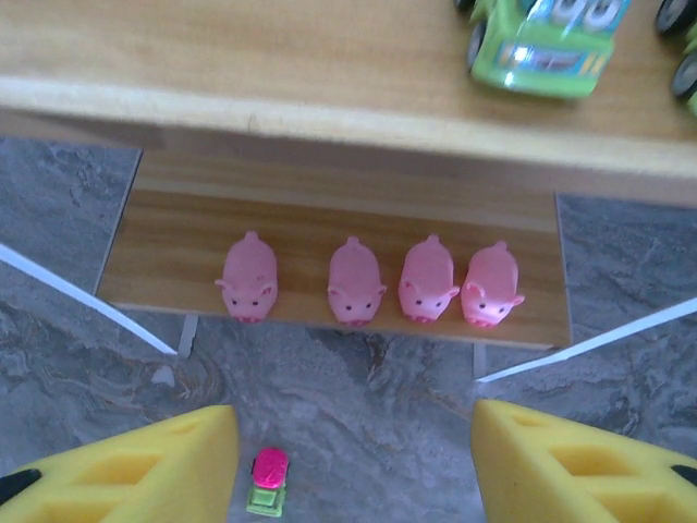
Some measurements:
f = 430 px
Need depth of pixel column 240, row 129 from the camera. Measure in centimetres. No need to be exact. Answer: 10 centimetres
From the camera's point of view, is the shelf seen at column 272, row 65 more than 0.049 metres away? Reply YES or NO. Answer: YES
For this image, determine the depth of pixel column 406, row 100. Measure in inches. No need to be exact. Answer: 4 inches
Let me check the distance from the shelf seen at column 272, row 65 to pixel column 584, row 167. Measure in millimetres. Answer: 77 millimetres
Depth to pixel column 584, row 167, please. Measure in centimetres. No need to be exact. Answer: 10 centimetres
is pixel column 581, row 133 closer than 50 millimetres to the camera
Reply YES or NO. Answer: NO
